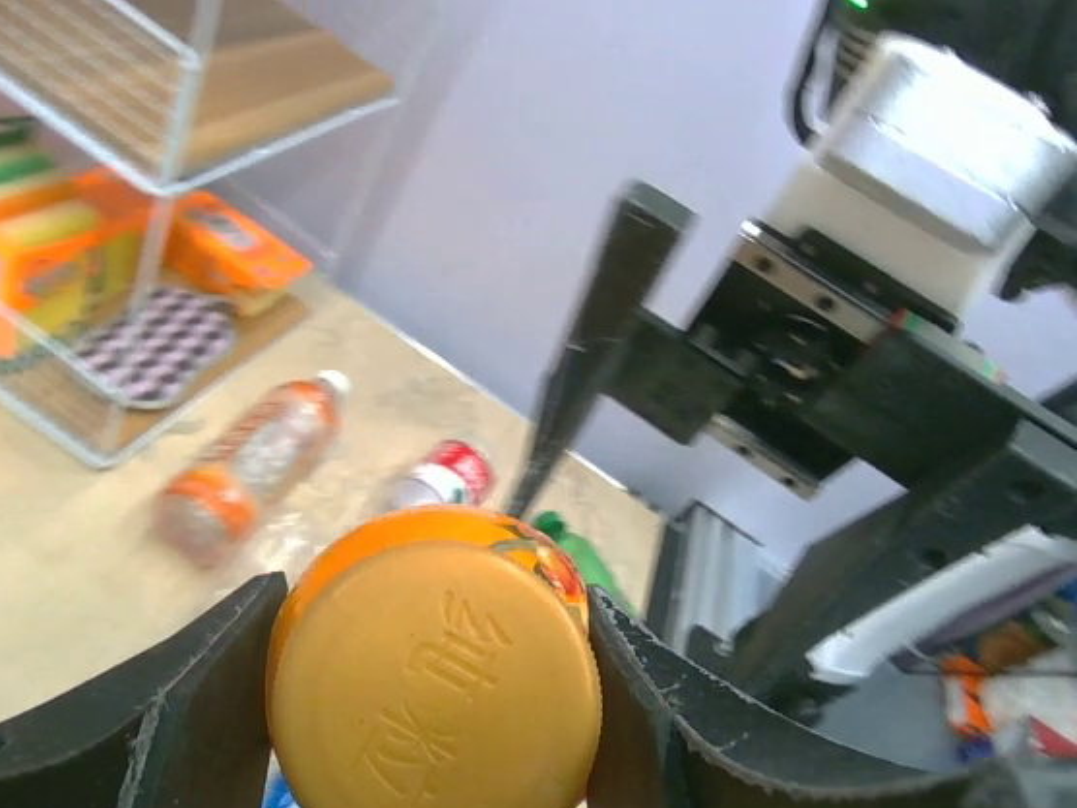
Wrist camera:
<question>how wide the orange bottle @ column 210, row 506 is in inches?</question>
<answer>around 2.5 inches</answer>
